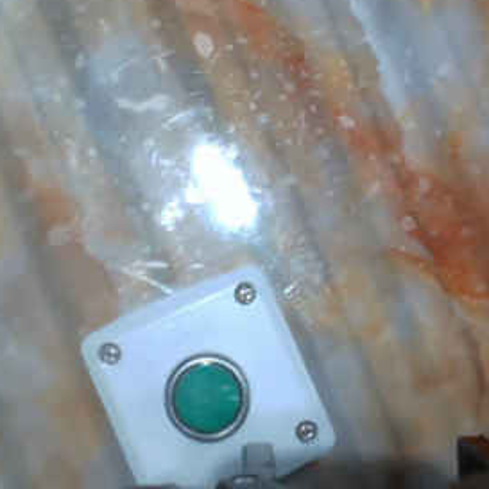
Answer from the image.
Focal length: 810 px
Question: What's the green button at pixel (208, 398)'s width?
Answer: 2.4 cm

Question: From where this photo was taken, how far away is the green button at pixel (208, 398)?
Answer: 27.2 cm

